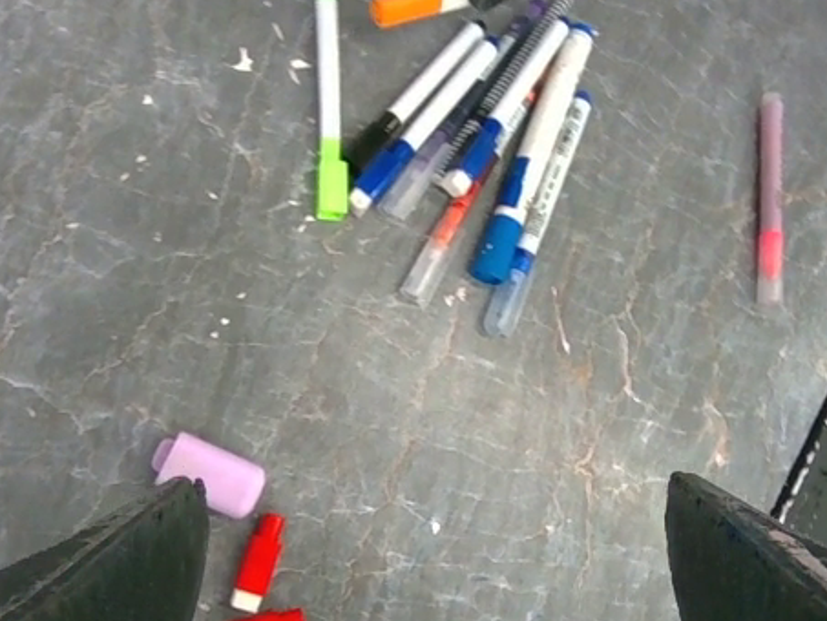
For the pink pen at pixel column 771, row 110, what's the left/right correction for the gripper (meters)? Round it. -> From here, 0.19 m to the right.
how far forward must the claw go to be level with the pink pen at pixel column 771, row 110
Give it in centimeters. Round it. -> Estimated 32 cm.
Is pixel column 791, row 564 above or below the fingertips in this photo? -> Pixel column 791, row 564 appears below the fingertips in the photo.
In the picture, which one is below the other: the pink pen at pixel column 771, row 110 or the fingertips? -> The fingertips appear below the pink pen at pixel column 771, row 110 in the picture.
